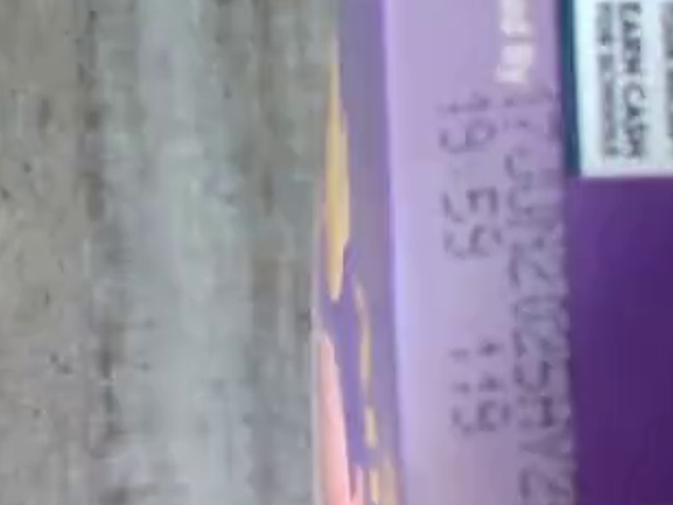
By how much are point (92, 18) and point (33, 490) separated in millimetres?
139

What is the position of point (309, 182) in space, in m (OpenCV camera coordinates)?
(-0.008, -0.021, 0.388)

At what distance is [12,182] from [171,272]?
0.05 m

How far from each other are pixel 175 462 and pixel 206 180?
8.2 cm

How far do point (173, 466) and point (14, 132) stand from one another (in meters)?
0.11

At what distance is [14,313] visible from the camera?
0.38 meters

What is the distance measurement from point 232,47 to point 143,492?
5.23 inches

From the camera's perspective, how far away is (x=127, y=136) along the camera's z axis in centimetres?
38.5

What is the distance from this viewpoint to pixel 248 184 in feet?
1.27

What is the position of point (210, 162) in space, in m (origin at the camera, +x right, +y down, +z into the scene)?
(-0.037, -0.026, 0.386)

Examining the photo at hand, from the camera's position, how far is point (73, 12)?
1.265 feet

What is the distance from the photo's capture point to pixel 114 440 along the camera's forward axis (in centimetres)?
38.0

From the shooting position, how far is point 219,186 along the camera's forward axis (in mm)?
386

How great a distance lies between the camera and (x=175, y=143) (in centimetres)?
38.6

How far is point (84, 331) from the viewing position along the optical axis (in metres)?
0.38

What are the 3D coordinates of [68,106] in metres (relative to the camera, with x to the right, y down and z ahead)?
(-0.079, -0.043, 0.384)

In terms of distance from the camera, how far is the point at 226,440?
382 mm

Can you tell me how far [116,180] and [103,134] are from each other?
0.01m
